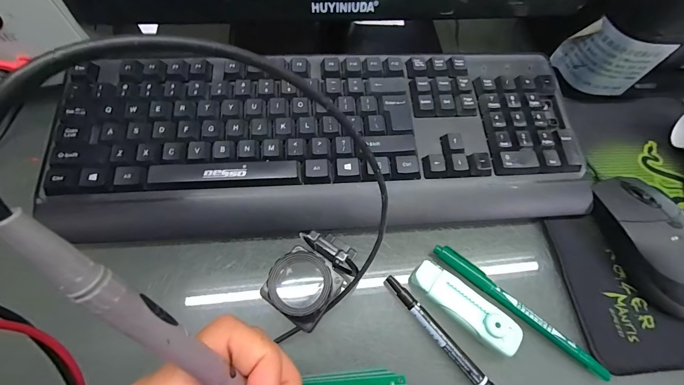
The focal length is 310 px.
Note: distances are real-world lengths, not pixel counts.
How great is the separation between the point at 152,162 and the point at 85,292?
0.632 feet

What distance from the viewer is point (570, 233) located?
264mm

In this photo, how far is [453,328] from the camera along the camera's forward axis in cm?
23.2

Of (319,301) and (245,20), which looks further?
(245,20)

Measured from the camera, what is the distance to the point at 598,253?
0.859 ft

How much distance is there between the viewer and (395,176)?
0.250 meters

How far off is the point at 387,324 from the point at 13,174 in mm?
377

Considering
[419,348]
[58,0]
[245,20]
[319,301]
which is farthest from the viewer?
[245,20]

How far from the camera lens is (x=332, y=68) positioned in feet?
0.914

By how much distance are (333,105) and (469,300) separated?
18.5 cm

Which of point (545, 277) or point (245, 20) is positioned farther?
point (245, 20)

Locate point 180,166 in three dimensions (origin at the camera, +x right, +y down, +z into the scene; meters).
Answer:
(-0.125, -0.020, 0.241)

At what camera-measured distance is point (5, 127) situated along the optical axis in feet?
0.916

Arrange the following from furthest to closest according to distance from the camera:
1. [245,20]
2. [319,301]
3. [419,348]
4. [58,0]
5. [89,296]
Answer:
[245,20]
[58,0]
[419,348]
[319,301]
[89,296]

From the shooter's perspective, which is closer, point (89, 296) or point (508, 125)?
point (89, 296)

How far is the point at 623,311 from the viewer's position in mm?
242

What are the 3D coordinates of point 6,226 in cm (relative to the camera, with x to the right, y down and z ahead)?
(-6.5, 0.7, 6.1)

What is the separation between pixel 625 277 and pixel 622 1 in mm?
232

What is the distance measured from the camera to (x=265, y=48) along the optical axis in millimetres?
395

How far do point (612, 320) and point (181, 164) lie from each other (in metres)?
0.352

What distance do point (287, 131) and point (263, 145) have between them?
22mm

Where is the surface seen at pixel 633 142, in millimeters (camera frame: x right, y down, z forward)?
(296, -50, 317)

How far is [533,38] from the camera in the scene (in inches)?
14.59
